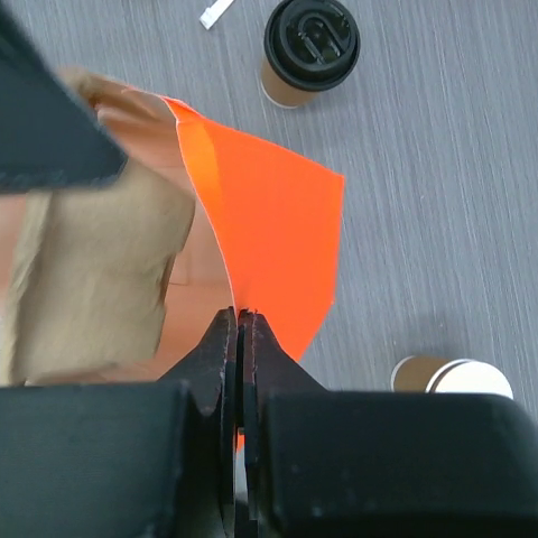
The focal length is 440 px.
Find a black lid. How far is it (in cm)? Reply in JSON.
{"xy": [311, 34], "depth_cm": 38.6}
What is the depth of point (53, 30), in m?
0.441
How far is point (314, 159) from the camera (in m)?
0.494
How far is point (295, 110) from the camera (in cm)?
49.0
